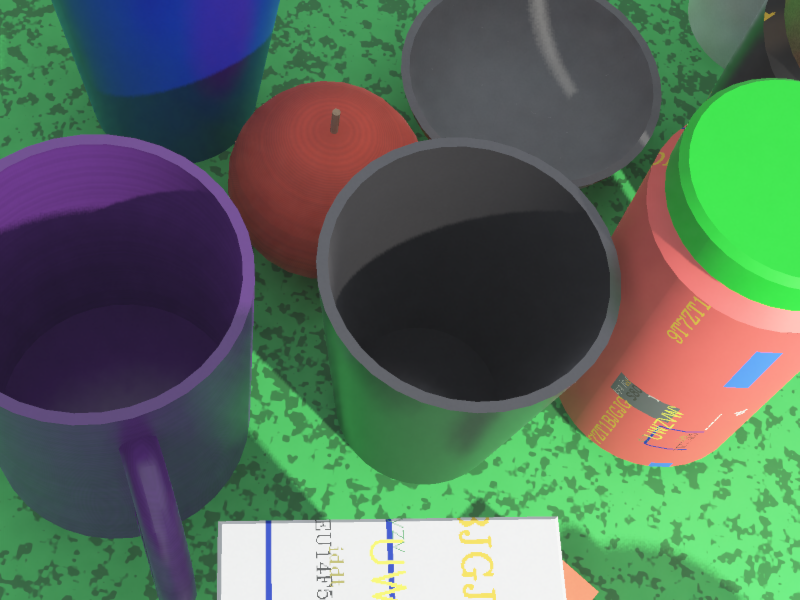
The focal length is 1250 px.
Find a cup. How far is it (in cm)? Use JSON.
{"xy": [458, 301], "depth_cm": 40.6}
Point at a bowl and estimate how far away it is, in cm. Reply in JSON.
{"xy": [535, 80], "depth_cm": 47.3}
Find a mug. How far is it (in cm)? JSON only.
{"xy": [118, 333], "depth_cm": 40.9}
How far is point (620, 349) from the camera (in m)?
0.361
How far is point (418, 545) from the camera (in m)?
0.240
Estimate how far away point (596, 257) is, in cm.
34.0
